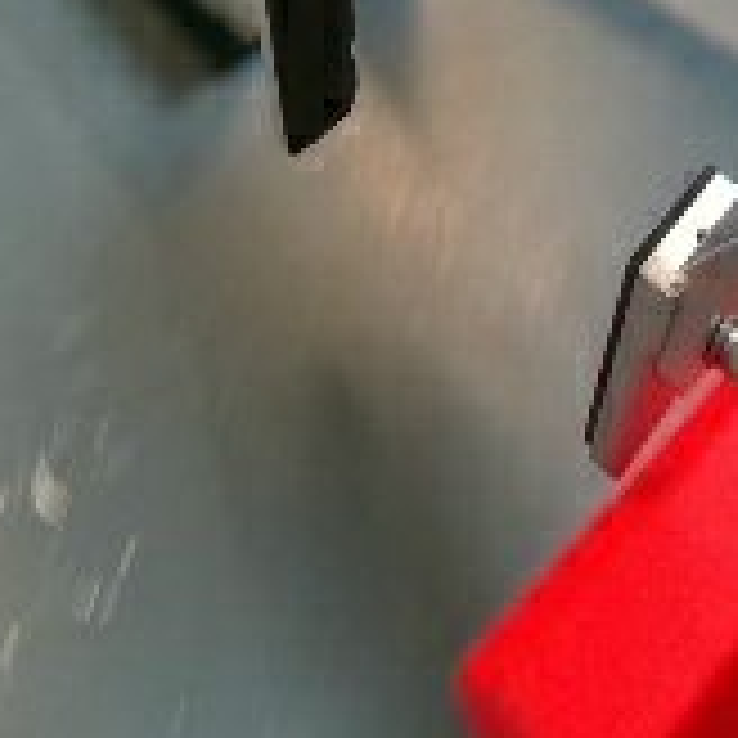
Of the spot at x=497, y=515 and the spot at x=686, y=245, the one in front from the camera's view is the spot at x=686, y=245.
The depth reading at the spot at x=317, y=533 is sixteen centimetres.
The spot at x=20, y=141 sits twenty-three centimetres from the camera.
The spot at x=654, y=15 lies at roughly twenty-four centimetres from the camera.
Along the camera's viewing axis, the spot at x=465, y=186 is twenty-one centimetres out.
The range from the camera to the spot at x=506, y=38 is twenty-four centimetres.
